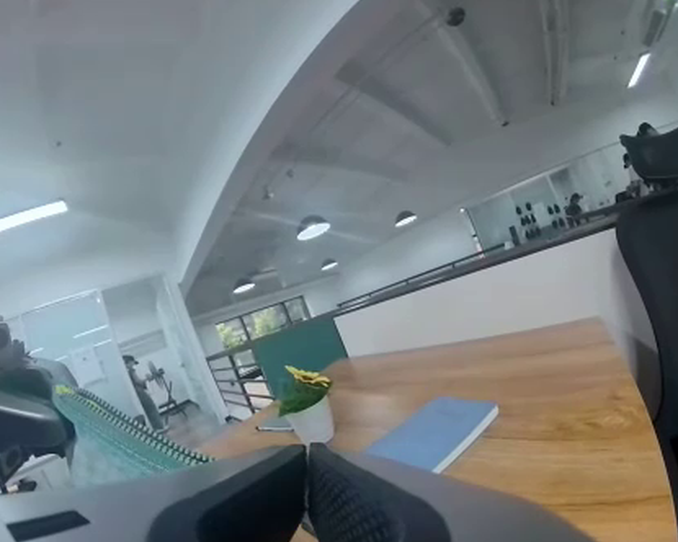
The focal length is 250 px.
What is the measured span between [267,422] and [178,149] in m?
2.84

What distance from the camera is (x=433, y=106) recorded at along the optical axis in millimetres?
3540

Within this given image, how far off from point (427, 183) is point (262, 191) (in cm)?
354.2

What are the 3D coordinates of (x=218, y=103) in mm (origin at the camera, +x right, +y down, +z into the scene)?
(-863, -1316, 1651)

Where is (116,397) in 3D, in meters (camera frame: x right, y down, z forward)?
(-2.709, 1.425, 2.052)

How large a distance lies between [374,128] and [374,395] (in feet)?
13.15

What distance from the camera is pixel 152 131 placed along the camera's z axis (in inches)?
81.79

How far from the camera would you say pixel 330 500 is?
0.07 metres

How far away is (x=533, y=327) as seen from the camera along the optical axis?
2.026 ft

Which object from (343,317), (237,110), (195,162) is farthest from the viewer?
(195,162)

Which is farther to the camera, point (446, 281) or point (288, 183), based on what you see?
point (288, 183)

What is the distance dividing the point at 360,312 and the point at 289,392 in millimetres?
594

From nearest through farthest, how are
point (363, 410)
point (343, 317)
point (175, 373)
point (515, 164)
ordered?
1. point (363, 410)
2. point (343, 317)
3. point (175, 373)
4. point (515, 164)

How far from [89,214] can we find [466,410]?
164.37 inches

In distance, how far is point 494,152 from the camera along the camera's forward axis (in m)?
4.49

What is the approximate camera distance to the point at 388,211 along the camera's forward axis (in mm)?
5569

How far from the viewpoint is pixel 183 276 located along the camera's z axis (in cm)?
297.0

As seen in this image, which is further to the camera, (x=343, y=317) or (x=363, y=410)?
(x=343, y=317)

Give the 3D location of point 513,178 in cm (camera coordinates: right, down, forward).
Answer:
(336.6, -189.4, 439.2)

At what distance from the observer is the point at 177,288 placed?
299.4 centimetres

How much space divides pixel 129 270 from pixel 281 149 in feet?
8.54

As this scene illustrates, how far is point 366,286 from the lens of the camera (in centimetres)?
568.8

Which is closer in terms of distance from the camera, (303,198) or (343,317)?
(343,317)
